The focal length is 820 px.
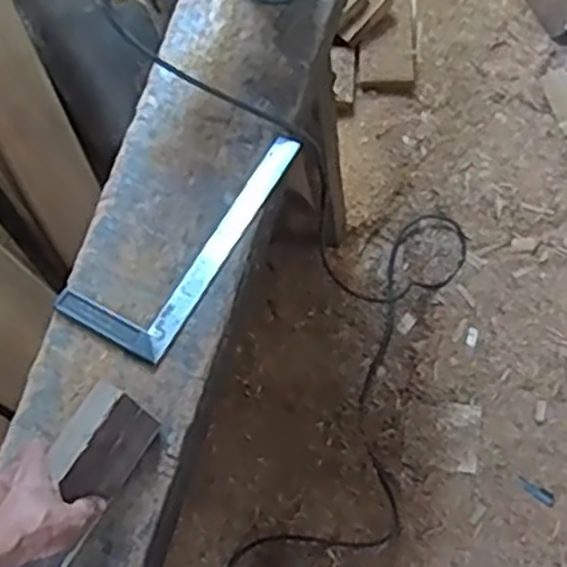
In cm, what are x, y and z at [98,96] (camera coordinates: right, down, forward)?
(-30.7, -30.9, 139.1)

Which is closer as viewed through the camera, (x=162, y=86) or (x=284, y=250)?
(x=162, y=86)

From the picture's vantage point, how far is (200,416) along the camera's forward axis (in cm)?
85.2

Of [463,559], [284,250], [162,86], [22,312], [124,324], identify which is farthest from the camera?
[284,250]

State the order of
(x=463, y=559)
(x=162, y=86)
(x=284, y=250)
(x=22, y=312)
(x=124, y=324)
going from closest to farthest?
1. (x=124, y=324)
2. (x=162, y=86)
3. (x=22, y=312)
4. (x=463, y=559)
5. (x=284, y=250)

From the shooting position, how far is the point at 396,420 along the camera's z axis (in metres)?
1.462

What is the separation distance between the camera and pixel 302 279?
5.027 feet

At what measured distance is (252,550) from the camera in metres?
1.377

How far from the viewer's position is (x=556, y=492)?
1.384m

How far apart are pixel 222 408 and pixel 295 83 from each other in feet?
2.097

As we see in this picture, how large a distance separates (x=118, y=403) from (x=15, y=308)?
531 mm

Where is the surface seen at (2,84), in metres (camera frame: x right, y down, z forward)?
(-0.404, -0.284, 1.208)

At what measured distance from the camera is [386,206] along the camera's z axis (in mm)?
1582

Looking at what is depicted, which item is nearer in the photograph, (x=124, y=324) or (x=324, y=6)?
(x=124, y=324)

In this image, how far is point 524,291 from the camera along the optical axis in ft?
5.030

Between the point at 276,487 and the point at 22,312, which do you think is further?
the point at 276,487

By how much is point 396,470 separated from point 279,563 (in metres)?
0.263

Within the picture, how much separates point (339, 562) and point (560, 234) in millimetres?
748

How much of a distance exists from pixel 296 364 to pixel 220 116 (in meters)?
0.617

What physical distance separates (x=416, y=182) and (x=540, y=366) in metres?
0.426

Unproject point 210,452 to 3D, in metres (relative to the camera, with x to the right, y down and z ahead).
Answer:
(-0.128, 0.295, 1.409)

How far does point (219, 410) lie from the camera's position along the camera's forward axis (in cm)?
142.1

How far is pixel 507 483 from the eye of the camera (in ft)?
4.577
